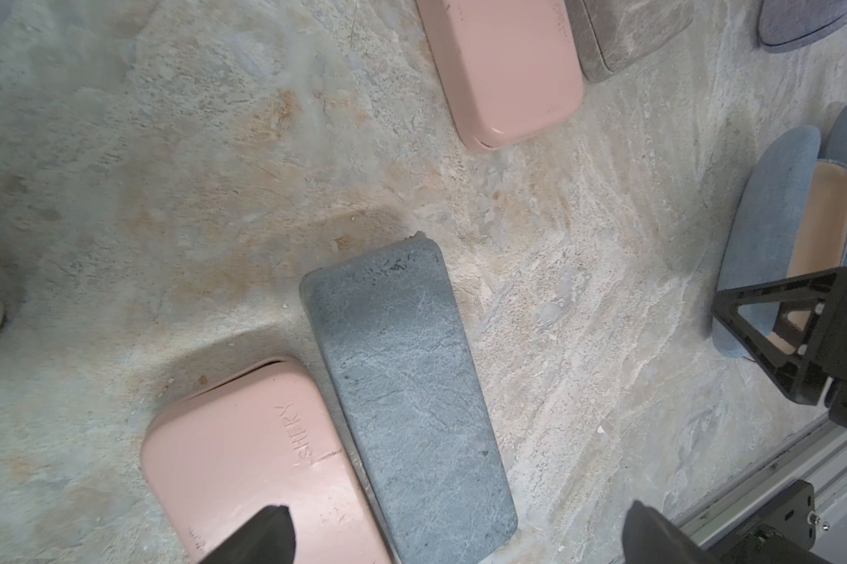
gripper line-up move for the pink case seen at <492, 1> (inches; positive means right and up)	(0.6, 5.1)
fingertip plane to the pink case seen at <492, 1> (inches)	6.1
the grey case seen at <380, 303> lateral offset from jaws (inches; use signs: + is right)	-1.4
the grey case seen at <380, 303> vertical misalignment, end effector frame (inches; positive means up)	0.6
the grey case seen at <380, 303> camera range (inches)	6.5
